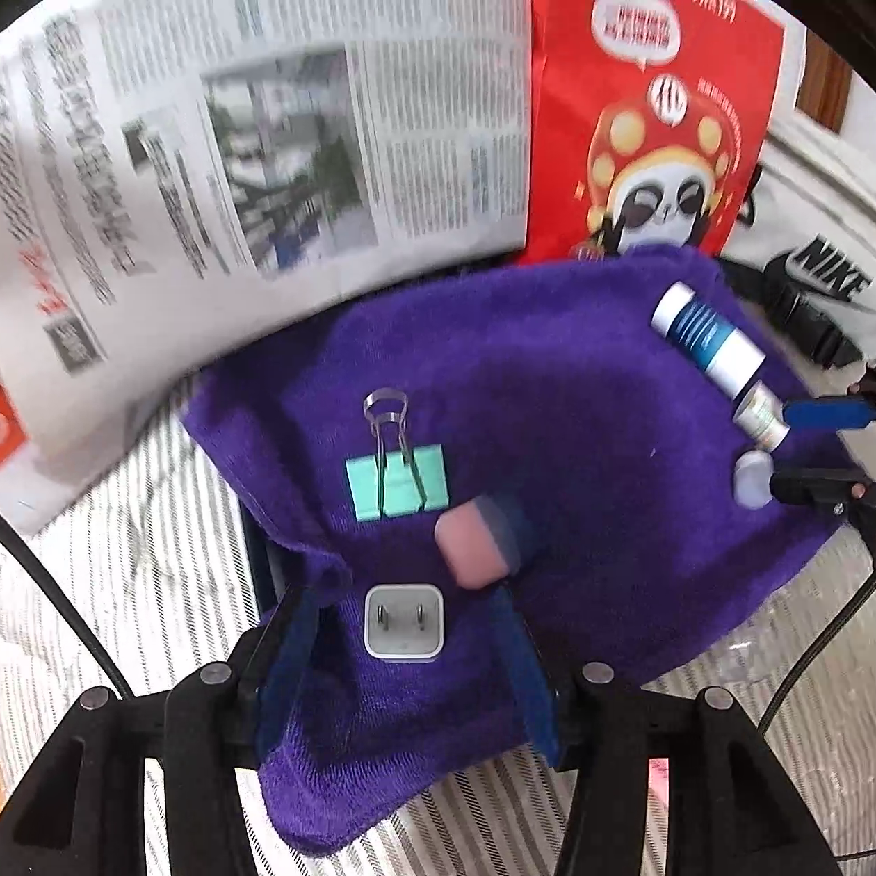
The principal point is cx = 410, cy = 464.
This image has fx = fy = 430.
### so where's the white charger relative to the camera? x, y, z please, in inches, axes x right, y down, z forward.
(0.0, 1.9, 5.5)

